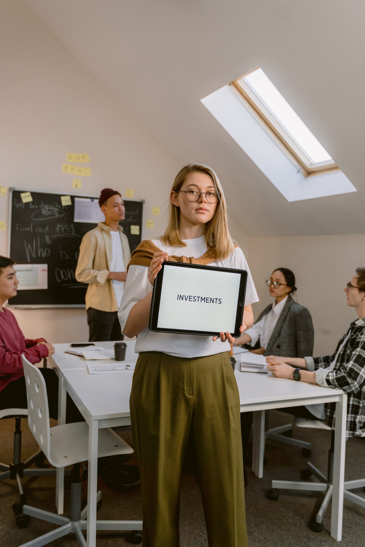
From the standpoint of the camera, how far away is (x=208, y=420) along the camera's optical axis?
1295 mm

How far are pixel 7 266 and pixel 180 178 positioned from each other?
1466mm

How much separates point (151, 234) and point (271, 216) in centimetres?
125

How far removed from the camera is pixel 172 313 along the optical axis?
4.12 feet

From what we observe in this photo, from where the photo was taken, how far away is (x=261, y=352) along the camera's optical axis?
309 centimetres

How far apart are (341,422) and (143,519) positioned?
3.58 ft

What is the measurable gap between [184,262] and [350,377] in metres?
1.14

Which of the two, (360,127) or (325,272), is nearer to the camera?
(360,127)

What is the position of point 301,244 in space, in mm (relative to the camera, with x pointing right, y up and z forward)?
(1116, 275, 3877)

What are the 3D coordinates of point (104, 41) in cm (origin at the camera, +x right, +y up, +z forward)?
(-65, 194, 345)

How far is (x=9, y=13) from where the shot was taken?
3648 millimetres

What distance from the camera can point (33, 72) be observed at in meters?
3.76

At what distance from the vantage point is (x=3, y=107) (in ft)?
12.0

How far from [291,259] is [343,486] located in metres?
2.30

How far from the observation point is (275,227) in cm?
410

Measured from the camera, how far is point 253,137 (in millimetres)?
3430

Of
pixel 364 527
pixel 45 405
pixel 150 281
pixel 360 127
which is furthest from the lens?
pixel 360 127

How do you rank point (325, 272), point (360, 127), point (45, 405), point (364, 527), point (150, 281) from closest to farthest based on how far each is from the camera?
point (150, 281), point (45, 405), point (364, 527), point (360, 127), point (325, 272)

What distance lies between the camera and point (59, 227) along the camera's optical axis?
3.89 metres

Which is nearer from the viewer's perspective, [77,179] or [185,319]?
[185,319]

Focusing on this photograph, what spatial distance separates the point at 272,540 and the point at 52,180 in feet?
10.8

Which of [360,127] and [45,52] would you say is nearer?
[360,127]

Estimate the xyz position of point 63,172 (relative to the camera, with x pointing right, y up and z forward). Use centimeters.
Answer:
(-112, 95, 390)
